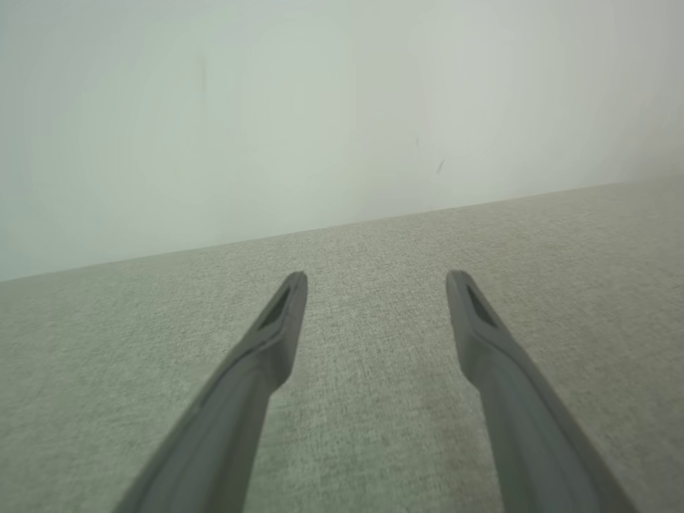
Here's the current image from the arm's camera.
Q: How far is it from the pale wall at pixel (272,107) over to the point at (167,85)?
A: approximately 4.3 inches
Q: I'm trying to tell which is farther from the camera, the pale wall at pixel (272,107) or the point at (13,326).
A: the pale wall at pixel (272,107)
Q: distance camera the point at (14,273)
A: approximately 17.7 inches
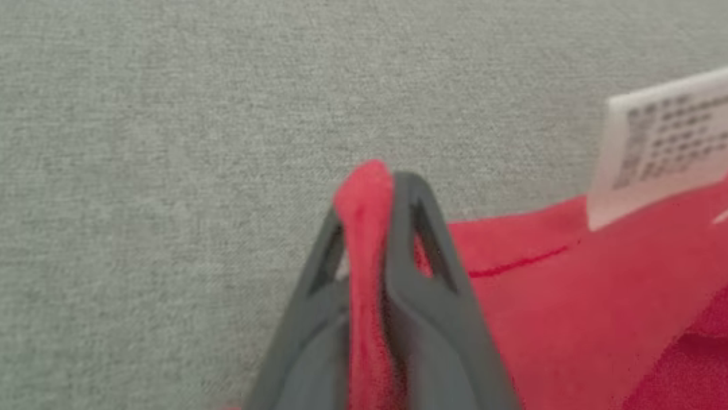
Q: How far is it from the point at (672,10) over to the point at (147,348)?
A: approximately 11.0 inches
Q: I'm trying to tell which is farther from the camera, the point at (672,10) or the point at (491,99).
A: the point at (672,10)
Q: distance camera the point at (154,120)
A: approximately 7.2 inches
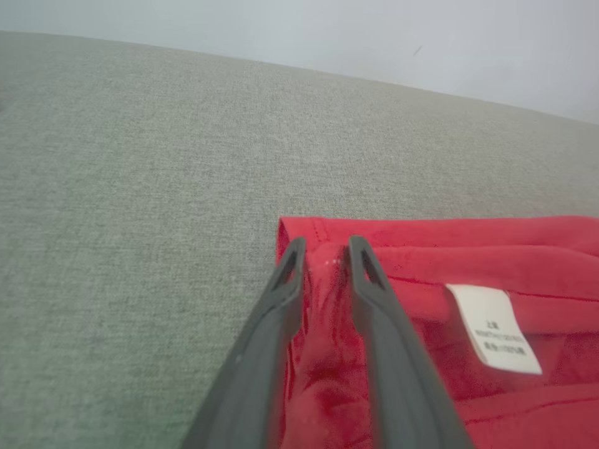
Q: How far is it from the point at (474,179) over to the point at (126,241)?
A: approximately 8.4 inches
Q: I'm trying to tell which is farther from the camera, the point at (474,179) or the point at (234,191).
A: the point at (474,179)
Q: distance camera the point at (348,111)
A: approximately 9.9 inches
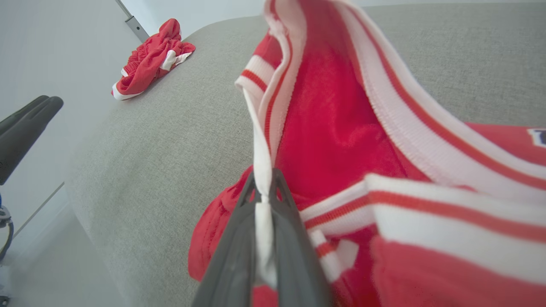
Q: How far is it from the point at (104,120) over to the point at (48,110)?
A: approximately 10.1 inches
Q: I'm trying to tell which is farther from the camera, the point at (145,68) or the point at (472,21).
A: the point at (145,68)
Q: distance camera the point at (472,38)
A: approximately 6.9 inches
